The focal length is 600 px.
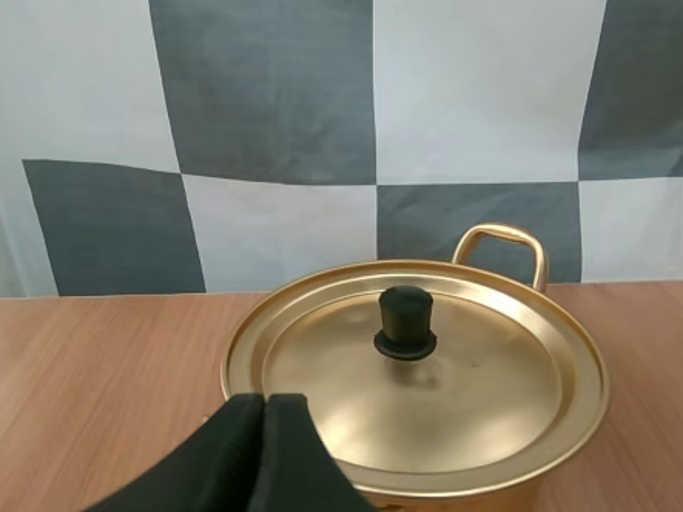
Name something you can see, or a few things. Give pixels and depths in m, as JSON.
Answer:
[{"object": "lid", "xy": [417, 380], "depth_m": 0.250}, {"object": "pot", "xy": [446, 492], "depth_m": 0.201}]

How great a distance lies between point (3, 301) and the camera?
1.516ft

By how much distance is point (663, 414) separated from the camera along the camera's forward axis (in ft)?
1.090

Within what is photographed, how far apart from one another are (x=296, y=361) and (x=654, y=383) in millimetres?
224

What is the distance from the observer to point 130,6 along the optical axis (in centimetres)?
41.8

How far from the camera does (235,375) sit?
10.42 inches

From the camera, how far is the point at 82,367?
1.262 feet

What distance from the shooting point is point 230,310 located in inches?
17.44

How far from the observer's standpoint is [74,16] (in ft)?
1.416

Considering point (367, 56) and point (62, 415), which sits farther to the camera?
point (367, 56)

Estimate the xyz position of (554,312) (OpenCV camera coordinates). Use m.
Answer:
(0.106, 0.028, 0.299)

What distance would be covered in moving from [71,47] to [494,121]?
12.54 inches

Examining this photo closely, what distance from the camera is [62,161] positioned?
506 mm

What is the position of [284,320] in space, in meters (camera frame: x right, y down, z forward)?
(-0.029, 0.033, 0.307)

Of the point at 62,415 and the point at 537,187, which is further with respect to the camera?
the point at 537,187

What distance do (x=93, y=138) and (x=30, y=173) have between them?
82mm

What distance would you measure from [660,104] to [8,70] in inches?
19.57

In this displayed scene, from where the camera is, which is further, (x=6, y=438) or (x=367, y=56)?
(x=367, y=56)
